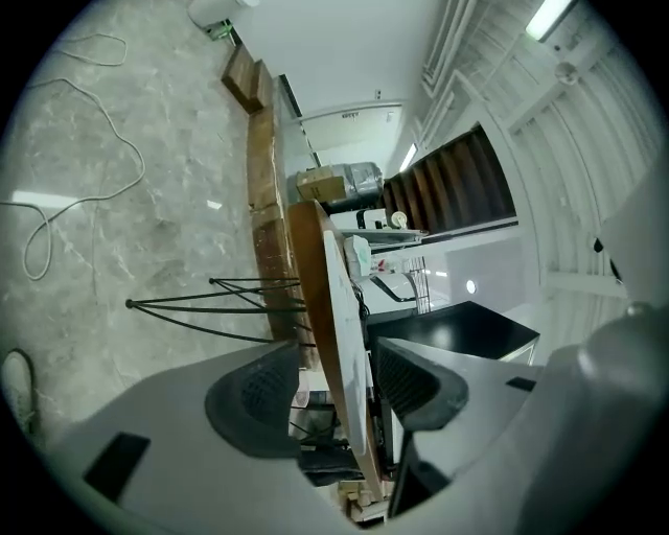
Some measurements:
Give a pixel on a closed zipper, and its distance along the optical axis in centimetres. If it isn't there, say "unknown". unknown
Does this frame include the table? yes
